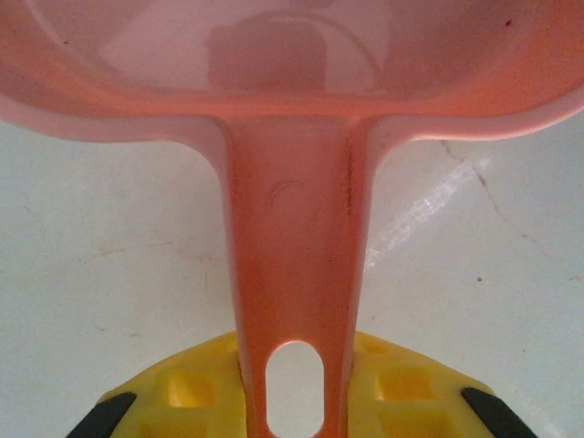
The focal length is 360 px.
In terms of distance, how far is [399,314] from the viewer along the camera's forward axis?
0.111 metres

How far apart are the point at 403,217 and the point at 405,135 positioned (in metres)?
0.043

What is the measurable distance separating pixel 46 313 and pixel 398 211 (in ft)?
0.346

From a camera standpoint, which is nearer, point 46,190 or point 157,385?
point 157,385

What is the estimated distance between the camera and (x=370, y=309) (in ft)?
0.361

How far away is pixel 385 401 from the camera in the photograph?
0.204 ft

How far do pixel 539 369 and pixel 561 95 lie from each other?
100 millimetres

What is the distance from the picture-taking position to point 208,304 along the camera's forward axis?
0.106 meters

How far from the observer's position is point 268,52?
0.088 meters

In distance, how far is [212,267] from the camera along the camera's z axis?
10.2cm

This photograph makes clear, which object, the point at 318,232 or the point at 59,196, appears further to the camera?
the point at 59,196

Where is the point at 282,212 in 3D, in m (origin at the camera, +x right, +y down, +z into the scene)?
(-0.002, -0.001, 0.070)

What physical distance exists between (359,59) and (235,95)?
0.032m

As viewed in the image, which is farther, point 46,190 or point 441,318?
point 441,318

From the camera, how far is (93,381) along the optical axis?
0.111 metres

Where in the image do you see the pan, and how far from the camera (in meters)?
(292, 64), 0.089 meters

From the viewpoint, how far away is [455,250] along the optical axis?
0.106 metres

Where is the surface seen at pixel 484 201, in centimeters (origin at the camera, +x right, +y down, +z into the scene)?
(5.5, -0.5, 10.2)
